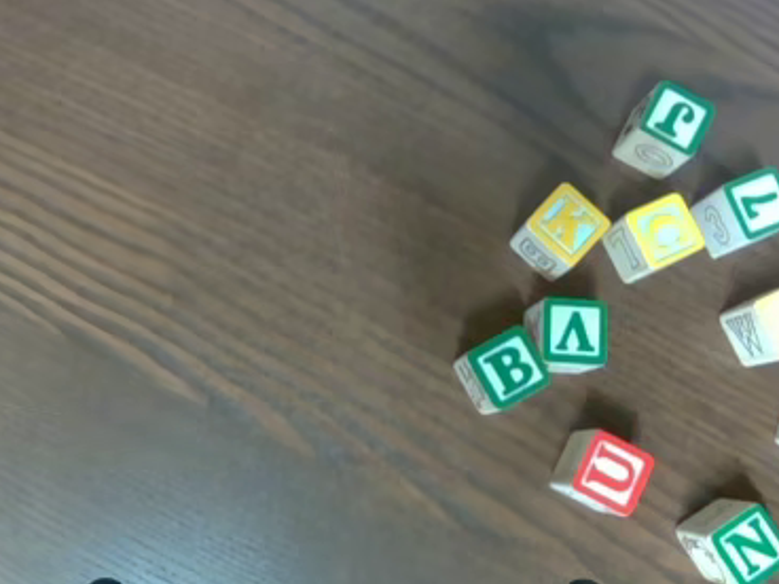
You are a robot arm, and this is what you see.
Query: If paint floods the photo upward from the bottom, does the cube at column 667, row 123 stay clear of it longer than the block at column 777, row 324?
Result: yes
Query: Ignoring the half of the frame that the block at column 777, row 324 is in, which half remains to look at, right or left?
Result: left
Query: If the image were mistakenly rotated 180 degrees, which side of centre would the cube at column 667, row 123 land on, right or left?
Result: left
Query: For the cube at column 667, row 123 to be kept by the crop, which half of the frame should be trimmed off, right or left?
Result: left
